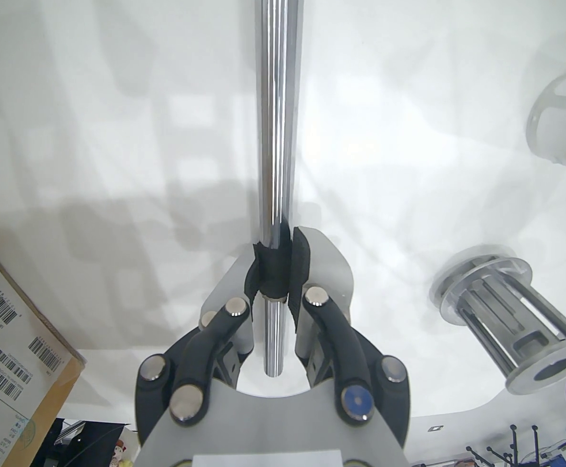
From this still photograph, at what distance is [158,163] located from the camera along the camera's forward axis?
10.7 cm

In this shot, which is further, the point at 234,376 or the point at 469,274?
the point at 469,274

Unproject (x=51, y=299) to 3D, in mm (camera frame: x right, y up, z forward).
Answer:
(-165, -47, 155)

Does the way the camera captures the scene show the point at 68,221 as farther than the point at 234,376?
Yes

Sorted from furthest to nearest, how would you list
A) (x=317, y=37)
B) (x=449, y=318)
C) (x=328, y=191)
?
(x=449, y=318), (x=328, y=191), (x=317, y=37)

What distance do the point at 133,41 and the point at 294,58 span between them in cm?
6.2

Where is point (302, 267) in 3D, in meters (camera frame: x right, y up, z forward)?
(0.008, -0.015, 0.100)

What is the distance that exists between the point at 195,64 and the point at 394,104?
0.082 meters

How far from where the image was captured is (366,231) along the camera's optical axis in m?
0.128

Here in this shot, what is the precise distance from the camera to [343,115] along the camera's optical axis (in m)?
0.097

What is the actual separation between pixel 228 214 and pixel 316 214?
0.046m

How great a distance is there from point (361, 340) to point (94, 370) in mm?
251

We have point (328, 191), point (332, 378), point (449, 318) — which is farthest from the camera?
point (449, 318)

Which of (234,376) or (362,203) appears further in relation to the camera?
(362,203)

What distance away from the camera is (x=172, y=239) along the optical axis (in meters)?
0.129

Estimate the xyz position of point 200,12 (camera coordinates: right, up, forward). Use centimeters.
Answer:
(-3.0, 7.9, 7.7)

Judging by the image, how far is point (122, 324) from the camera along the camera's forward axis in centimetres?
16.8

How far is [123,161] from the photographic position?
0.347 ft

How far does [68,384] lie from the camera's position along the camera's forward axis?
178 millimetres

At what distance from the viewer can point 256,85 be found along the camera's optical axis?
0.089m

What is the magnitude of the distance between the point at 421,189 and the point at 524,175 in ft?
0.184

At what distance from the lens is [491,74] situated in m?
0.087
